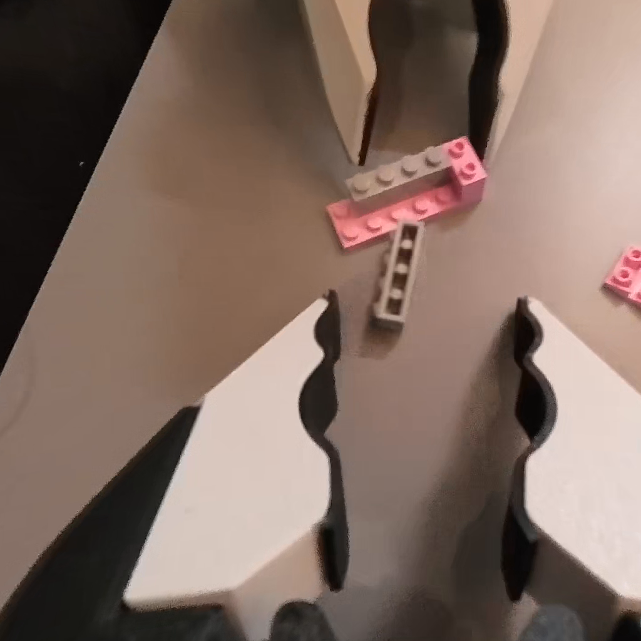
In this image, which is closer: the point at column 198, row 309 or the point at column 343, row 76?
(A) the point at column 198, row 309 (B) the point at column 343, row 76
(B) the point at column 343, row 76
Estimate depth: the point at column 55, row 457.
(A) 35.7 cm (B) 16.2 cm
(B) 16.2 cm
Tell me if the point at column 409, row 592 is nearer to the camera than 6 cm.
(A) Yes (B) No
(B) No
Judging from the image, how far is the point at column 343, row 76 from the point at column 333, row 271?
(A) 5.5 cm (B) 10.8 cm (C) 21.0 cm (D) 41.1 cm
(A) 5.5 cm
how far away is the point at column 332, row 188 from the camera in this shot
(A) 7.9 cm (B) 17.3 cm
(B) 17.3 cm
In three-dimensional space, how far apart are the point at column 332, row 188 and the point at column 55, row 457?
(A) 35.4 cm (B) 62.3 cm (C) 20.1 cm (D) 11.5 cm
(D) 11.5 cm
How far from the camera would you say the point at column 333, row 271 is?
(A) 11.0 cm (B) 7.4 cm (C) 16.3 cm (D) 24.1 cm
(C) 16.3 cm
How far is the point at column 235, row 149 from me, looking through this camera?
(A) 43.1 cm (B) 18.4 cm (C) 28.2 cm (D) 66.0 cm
(B) 18.4 cm
